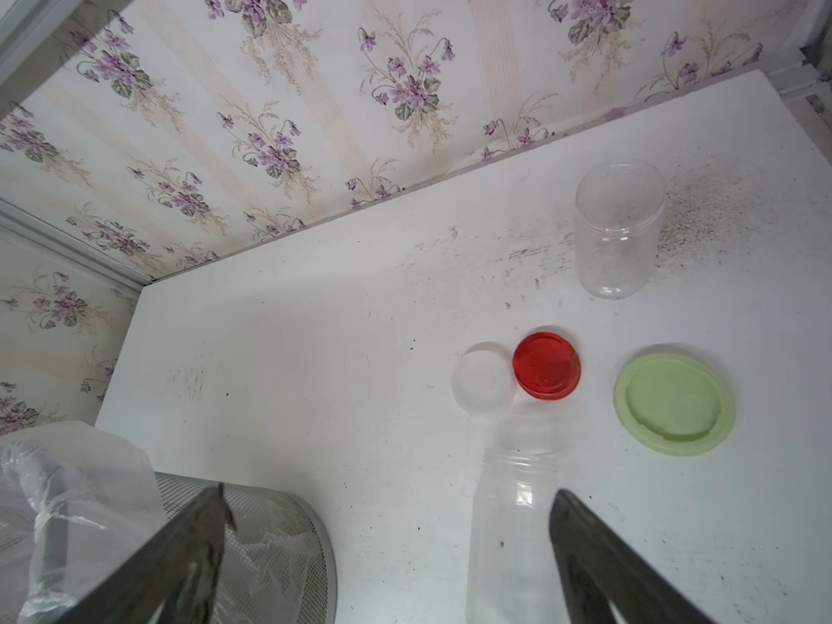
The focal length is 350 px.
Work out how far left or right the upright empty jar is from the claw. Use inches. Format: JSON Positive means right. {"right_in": 7.1}
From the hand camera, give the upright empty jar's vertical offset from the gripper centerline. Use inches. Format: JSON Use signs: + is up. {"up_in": 0.6}
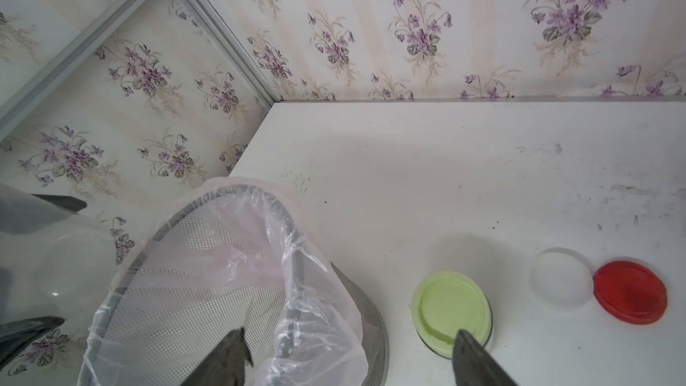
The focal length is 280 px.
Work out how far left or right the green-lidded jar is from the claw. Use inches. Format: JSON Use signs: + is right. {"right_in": 4.3}
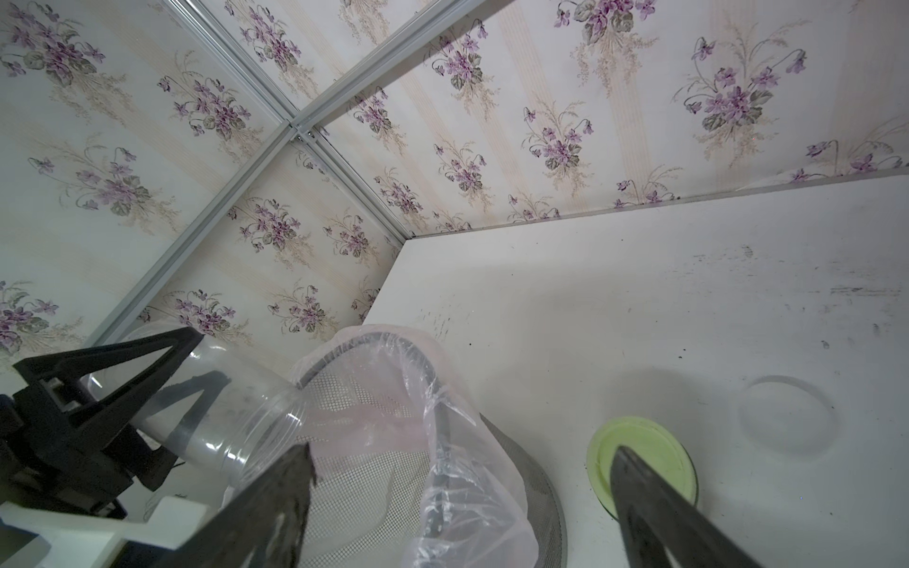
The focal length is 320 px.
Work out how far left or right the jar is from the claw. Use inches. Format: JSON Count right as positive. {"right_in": -6.9}
